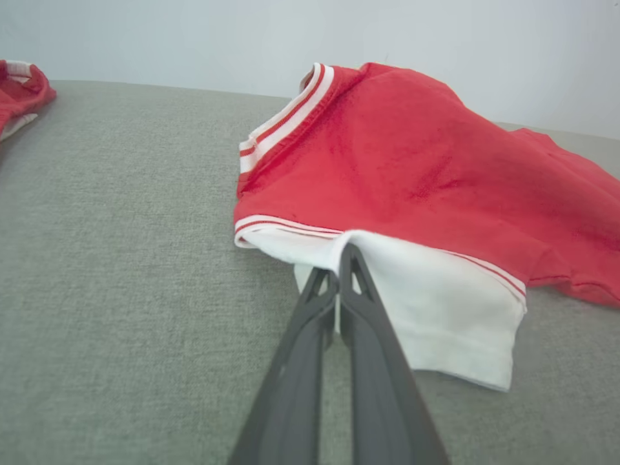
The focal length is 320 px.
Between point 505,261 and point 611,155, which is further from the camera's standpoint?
point 611,155

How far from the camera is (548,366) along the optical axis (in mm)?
149

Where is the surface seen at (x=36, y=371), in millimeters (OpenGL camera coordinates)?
(-114, -58, -130)

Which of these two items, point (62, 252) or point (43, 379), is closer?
point (43, 379)

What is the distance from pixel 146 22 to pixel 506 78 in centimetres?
63.6

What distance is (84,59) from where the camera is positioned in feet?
1.667

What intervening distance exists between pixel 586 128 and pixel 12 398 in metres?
0.978

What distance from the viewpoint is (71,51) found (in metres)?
0.499

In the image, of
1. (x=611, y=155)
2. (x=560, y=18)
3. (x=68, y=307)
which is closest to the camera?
(x=68, y=307)

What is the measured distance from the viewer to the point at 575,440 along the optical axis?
4.96 inches

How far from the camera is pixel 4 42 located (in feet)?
1.579

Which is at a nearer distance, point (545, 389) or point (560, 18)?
point (545, 389)

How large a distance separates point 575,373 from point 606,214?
0.130 m

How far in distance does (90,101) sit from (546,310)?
1.401 feet

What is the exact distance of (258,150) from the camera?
0.705ft

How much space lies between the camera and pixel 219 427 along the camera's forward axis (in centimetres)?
12.2

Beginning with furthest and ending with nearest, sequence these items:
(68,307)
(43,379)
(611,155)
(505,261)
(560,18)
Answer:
(560,18) > (611,155) > (505,261) > (68,307) > (43,379)

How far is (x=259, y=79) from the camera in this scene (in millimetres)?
551

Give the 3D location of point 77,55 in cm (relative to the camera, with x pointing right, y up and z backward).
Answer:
(-35.9, 27.3, -50.3)

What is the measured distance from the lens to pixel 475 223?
209 millimetres

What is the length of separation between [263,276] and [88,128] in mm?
220

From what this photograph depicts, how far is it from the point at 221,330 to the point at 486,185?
0.204m

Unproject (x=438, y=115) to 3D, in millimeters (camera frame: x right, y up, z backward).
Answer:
(96, 87, -227)
